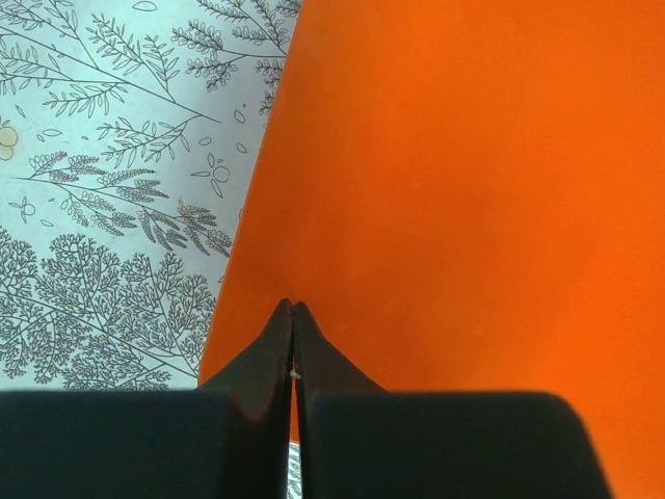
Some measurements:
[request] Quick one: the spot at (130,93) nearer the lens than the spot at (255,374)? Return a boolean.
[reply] False
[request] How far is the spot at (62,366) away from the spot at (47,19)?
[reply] 171 millimeters
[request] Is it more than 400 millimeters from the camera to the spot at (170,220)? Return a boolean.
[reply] False
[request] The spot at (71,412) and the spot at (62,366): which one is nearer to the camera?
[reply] The spot at (71,412)
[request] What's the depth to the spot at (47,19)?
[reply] 205 millimeters
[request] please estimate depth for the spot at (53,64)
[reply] 206 millimeters
